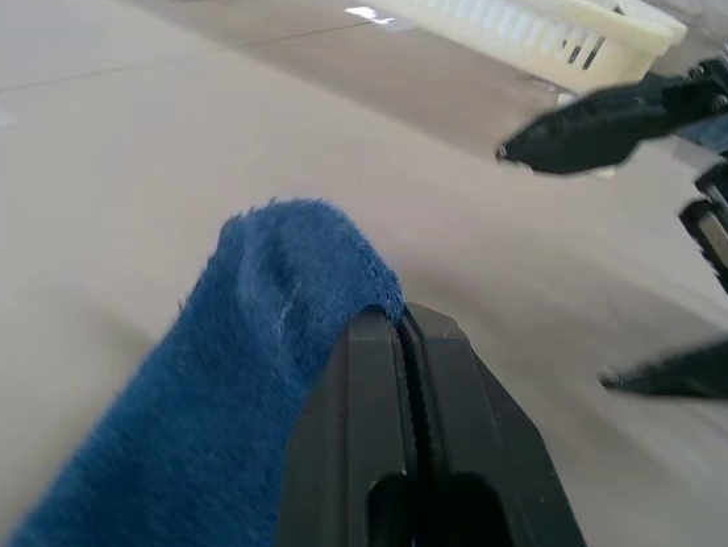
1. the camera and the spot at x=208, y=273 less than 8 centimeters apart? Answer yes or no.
no
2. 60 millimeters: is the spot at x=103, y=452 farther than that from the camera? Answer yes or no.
yes
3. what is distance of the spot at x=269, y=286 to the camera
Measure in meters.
0.107 meters
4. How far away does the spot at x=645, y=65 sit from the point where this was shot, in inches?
12.1 inches
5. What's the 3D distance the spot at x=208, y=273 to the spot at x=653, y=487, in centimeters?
16.2 centimeters
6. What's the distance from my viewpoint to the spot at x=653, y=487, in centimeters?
17.6 centimeters
